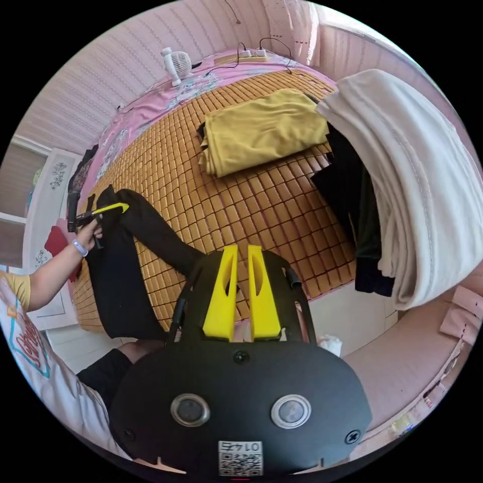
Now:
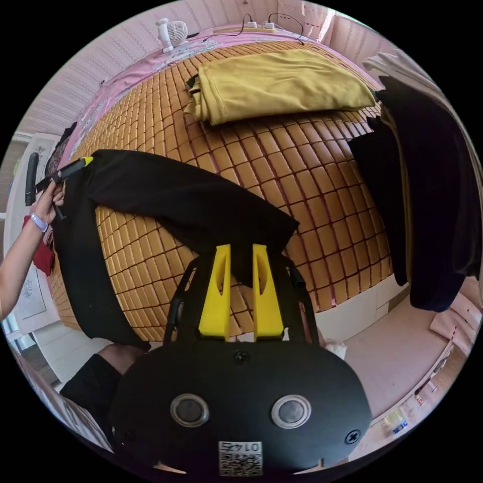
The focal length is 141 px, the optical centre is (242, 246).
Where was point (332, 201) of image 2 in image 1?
[301, 222]
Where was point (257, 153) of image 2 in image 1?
[249, 193]
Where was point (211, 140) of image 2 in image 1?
[218, 184]
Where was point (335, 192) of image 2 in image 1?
[302, 216]
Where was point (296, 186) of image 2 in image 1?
[274, 215]
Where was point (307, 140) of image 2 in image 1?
[283, 180]
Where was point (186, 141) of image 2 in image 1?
[202, 184]
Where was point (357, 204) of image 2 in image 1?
[321, 222]
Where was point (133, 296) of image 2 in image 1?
[162, 293]
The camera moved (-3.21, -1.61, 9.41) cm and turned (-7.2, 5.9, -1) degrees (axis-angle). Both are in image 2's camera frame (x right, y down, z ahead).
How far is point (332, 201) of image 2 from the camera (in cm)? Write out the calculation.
In image 1: (301, 222)
Lens distortion: too large to triangulate
Depth by eye ~ 15.4 cm
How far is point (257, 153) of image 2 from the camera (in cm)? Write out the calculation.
In image 1: (249, 193)
Lens distortion: too large to triangulate
Depth by eye ~ 16.2 cm
